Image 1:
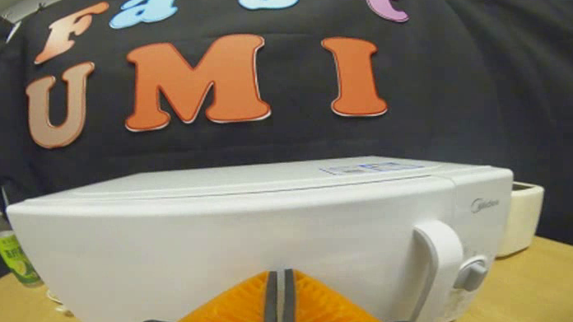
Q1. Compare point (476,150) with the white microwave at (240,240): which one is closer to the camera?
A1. Depth-wise, of point (476,150) and the white microwave at (240,240), the nearer is the white microwave at (240,240).

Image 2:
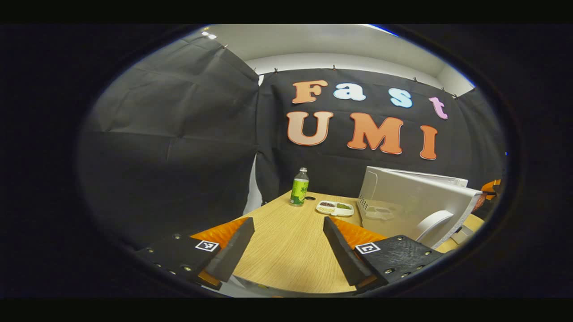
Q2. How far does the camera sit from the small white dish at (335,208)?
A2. From the lens, the small white dish at (335,208) is about 59.7 centimeters away.

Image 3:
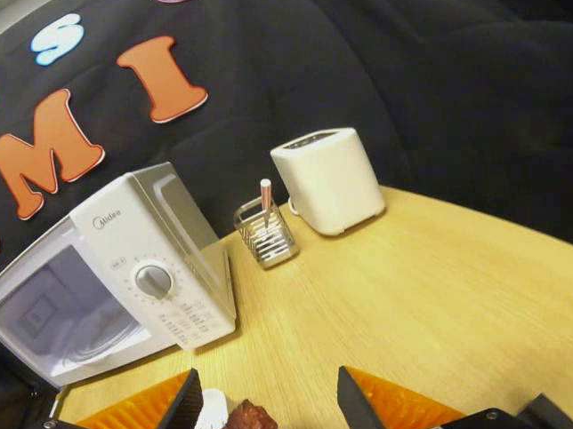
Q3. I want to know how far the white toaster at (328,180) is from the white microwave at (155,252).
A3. The actual distance between the white toaster at (328,180) and the white microwave at (155,252) is close to 24.8 centimeters.

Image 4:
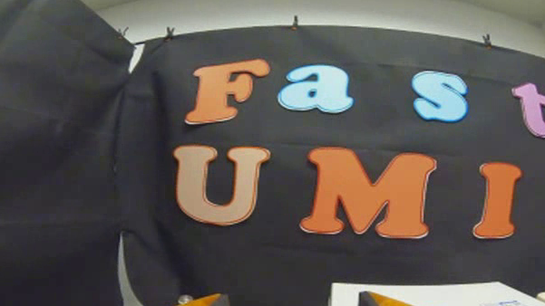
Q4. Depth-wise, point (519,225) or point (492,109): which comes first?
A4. In this photo, of point (519,225) and point (492,109), the one closer to the camera is point (519,225).

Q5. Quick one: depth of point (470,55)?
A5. From the viewpoint of this photo, point (470,55) is 70.1 centimeters away.

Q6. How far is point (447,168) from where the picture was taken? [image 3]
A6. The camera depth at point (447,168) is 70.3 centimeters.

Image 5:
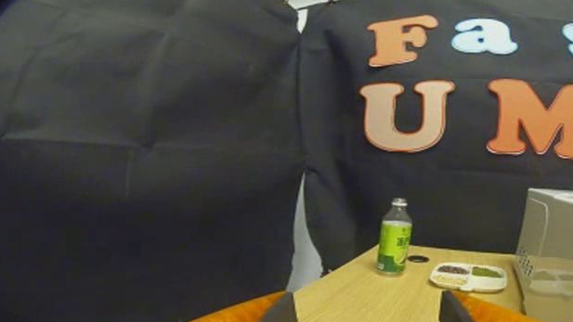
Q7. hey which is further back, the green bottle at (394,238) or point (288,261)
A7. In this photo, of the green bottle at (394,238) and point (288,261), the more distant one is point (288,261).

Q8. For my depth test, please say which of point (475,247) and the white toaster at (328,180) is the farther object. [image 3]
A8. Between point (475,247) and the white toaster at (328,180), the one lying at greater depth is the white toaster at (328,180).

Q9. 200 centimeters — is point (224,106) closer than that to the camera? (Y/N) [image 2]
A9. Y

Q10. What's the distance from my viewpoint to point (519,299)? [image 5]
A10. In camera coordinates, point (519,299) has a depth of 36.5 centimeters.

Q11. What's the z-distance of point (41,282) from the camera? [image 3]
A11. Point (41,282) has a depth from the camera of 41.0 centimeters.

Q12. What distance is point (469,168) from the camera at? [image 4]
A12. From where the picture was taken, point (469,168) is about 63.9 centimeters away.

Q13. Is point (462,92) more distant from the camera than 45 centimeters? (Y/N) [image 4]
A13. Y

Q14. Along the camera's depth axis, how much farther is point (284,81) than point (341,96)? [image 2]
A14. The front-to-back separation from point (341,96) back to point (284,81) is 16.8 centimeters.

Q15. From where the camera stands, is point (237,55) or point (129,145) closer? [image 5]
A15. Looking at point (237,55) and point (129,145), the camera sits closer to point (129,145).

